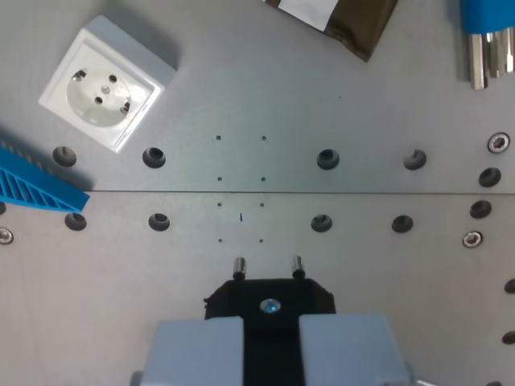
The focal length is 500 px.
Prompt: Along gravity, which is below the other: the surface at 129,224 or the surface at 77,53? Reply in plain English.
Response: The surface at 129,224 is lower.

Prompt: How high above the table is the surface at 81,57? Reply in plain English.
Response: Its height is 4.9 centimeters.

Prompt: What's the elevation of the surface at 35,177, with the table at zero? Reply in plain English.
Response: It's 2.4 centimeters up.

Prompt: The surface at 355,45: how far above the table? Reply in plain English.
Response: It's 2.3 centimeters up.

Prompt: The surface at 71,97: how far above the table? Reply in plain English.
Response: Its height is 4.7 centimeters.

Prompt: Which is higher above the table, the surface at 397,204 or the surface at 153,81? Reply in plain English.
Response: It's the surface at 153,81.

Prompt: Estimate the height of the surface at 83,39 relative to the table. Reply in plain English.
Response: Its height is 4.7 centimeters.

